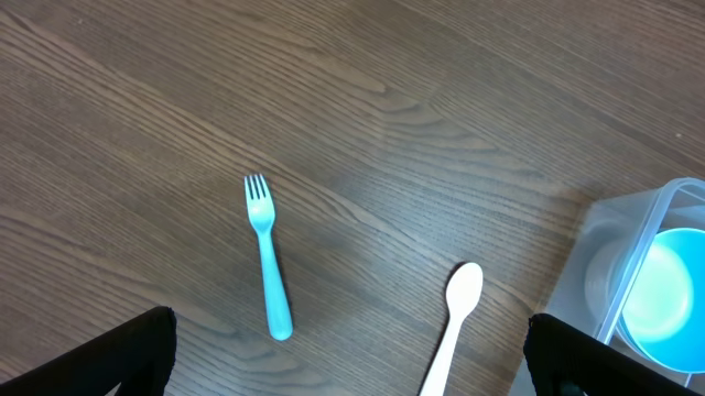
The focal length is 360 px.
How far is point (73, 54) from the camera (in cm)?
35.6
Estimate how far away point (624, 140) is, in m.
0.375
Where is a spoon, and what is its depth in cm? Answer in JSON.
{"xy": [464, 289], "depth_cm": 34.6}
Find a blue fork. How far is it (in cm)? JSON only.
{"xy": [258, 197], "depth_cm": 34.4}
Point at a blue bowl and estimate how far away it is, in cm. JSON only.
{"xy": [662, 320], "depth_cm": 33.8}
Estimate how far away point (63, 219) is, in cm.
34.3
